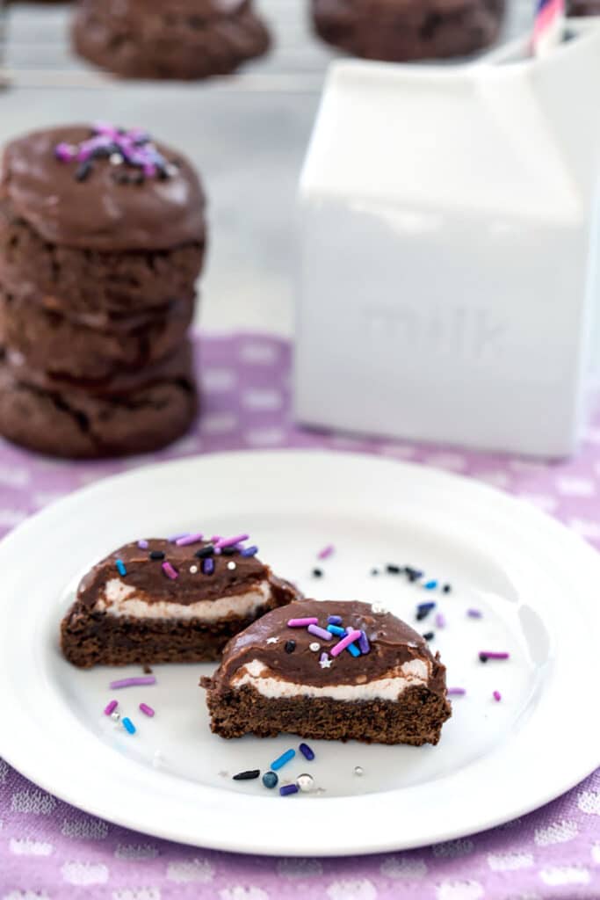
[request] Guess how far the chocolate frosting located at [307, 660] is from the lens. In millimetres, please. Just the number.
[reply] 533
[request] For this image, determine the depth of the chocolate cookie half located at [330, 678]. In millimetres, please. Just the number.
[reply] 535
[request] Work out how far pixel [589, 649] is from the chocolate cookie half located at [330, 678]. In millimetres, please. Just the number.
[reply] 81
[request] Camera distance of the cookie base layer located at [328, 716]? In millimetres, please. Just the number.
[reply] 539
[request] What's the depth to pixel [99, 539]? In millimetres, please. Just the number.
[reply] 616
